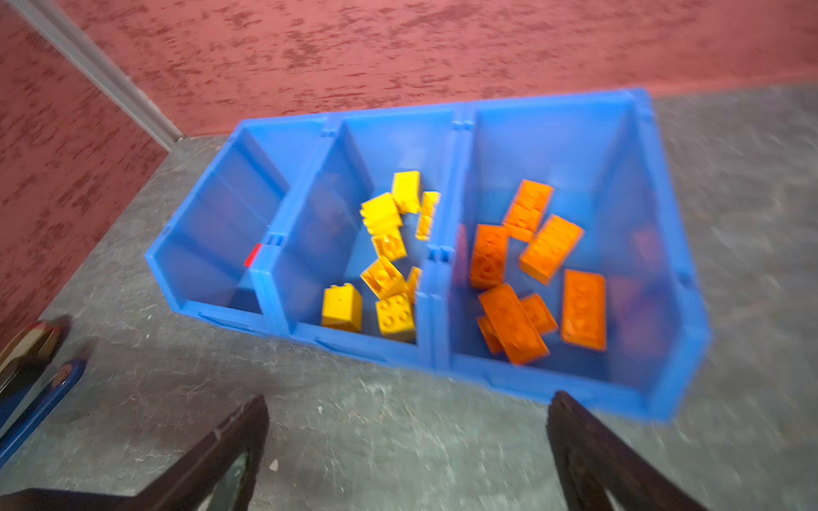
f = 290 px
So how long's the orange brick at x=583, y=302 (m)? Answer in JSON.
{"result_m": 0.065}

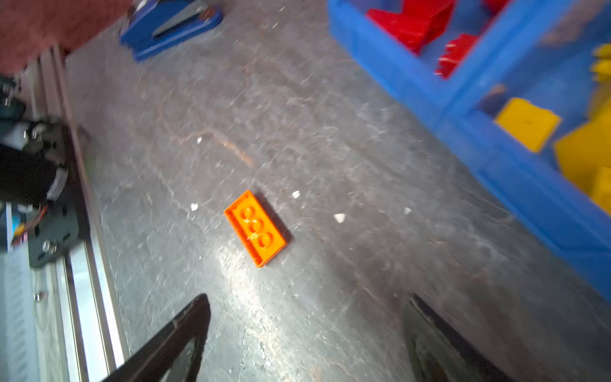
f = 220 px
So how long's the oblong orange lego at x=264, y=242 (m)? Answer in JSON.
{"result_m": 0.066}

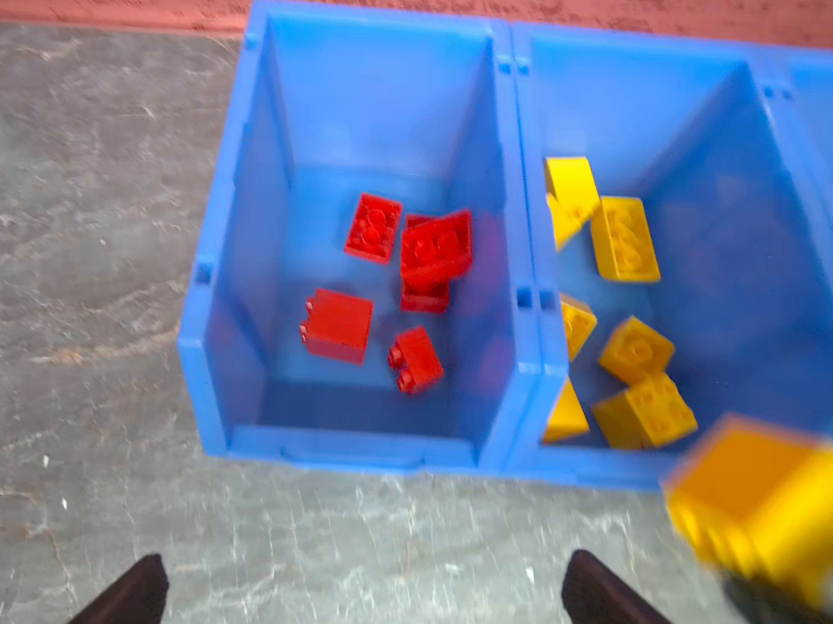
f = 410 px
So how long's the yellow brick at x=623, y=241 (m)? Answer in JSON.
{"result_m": 0.067}

